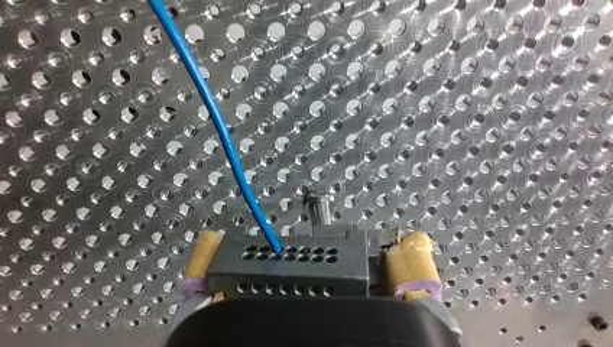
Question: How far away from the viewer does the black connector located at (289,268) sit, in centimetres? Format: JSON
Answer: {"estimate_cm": 11.1}

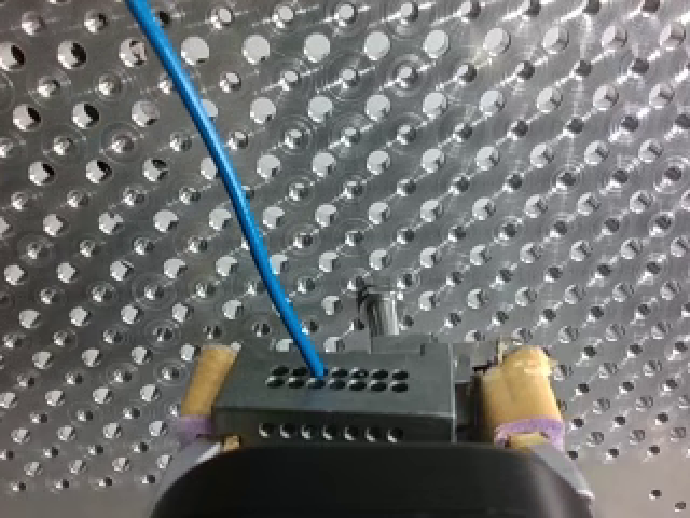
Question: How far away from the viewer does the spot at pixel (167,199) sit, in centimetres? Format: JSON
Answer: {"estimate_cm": 24.1}

